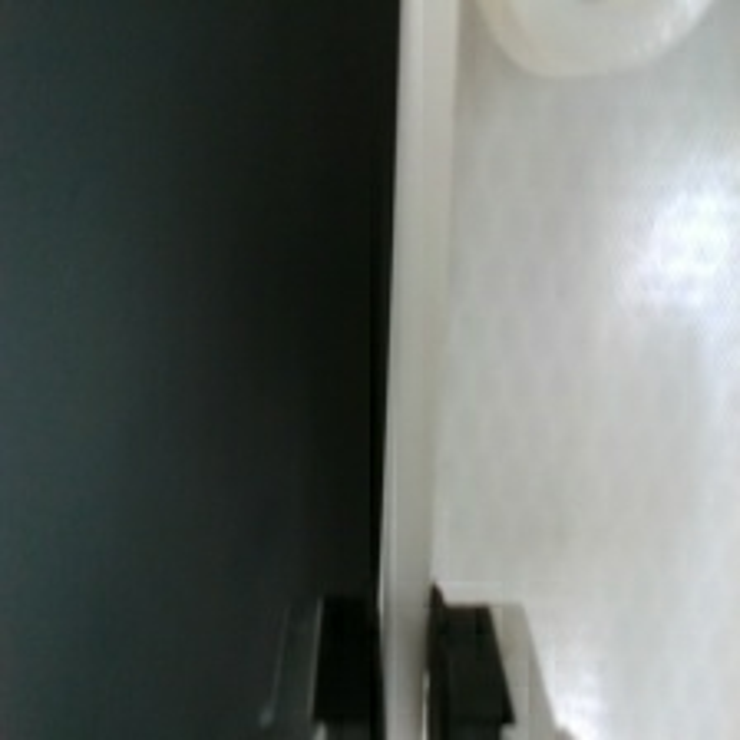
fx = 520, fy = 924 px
Estimate how far from the lens the point at <21, 74> is. about 11.8 cm
